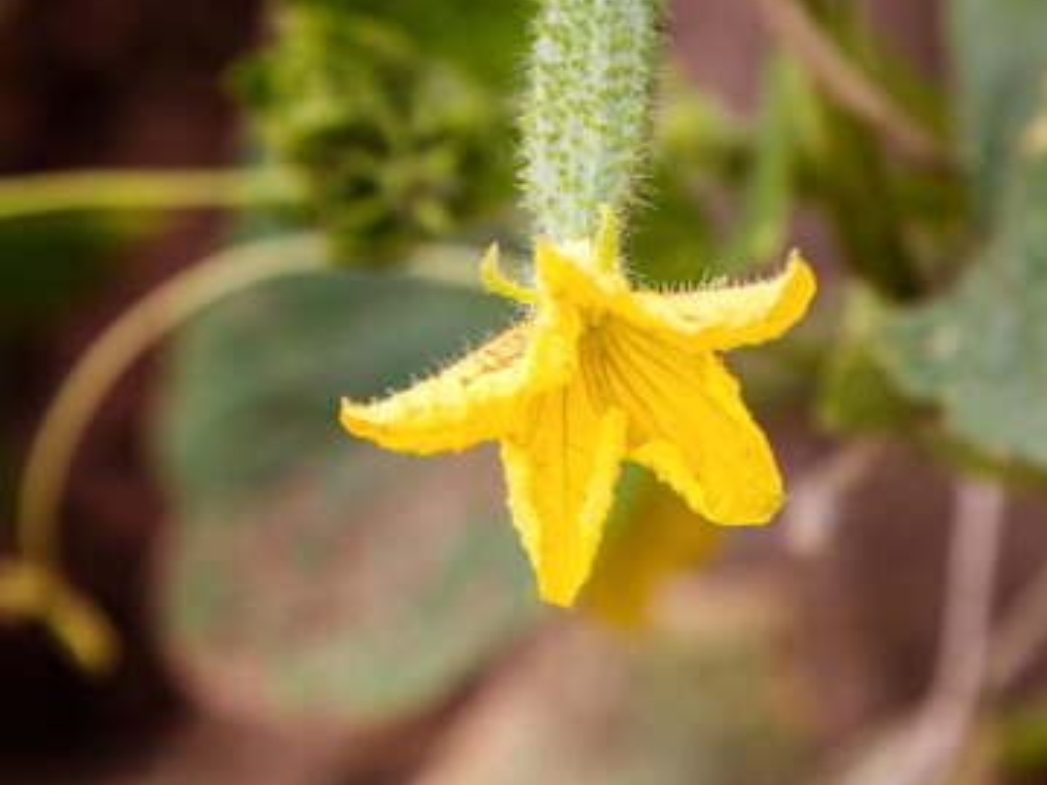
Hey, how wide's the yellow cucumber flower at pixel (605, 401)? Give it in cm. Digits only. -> 3.5
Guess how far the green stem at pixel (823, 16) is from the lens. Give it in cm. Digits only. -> 37.0
